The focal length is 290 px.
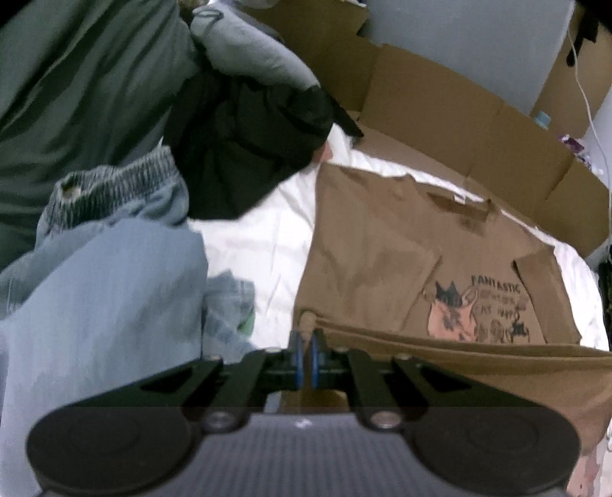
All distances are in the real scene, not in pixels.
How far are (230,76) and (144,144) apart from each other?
0.534ft

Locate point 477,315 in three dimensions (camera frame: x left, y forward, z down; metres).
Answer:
(-0.225, 0.312, 0.060)

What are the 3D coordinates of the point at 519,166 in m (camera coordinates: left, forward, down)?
(-0.464, 0.446, -0.220)

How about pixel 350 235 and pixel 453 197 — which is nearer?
pixel 350 235

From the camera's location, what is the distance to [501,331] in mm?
304

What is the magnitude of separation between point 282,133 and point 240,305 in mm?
218

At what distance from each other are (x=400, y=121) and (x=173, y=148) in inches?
18.55

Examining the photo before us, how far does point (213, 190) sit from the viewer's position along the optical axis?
0.331m

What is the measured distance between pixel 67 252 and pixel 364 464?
0.275 metres

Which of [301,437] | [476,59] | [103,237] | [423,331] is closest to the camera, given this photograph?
[301,437]

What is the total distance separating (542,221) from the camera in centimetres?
48.2

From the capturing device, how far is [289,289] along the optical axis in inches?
11.38

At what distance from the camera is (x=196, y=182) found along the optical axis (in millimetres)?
331

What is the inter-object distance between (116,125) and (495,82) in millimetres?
654

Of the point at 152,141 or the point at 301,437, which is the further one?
the point at 152,141

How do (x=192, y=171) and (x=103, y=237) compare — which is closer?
(x=103, y=237)

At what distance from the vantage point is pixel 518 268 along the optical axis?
36.9 cm

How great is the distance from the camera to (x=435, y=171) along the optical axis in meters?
0.520

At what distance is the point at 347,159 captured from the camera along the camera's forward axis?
396 mm

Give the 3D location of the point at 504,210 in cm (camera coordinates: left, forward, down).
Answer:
(-43.8, 49.1, -12.9)

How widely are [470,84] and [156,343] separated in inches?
24.98

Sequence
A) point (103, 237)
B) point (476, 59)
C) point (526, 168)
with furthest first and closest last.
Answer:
point (526, 168), point (476, 59), point (103, 237)

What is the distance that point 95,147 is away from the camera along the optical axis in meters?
0.258
